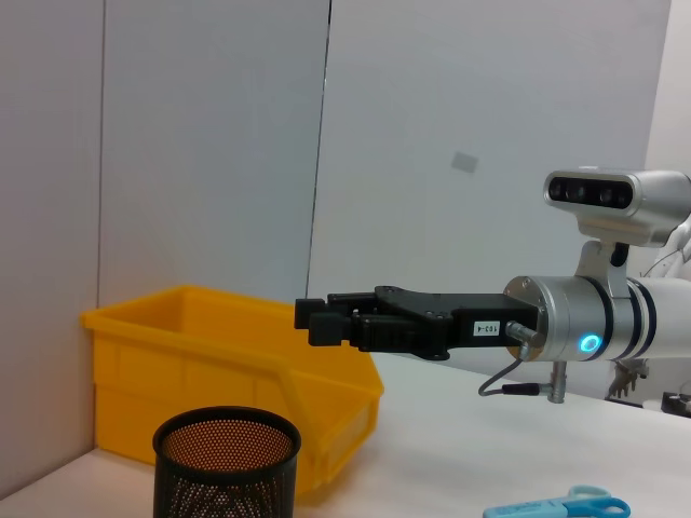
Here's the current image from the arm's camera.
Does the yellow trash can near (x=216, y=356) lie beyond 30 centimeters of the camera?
Yes

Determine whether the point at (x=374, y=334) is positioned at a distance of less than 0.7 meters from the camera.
Yes

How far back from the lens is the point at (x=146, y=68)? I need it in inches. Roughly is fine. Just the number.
22

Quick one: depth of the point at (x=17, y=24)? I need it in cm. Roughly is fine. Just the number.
43

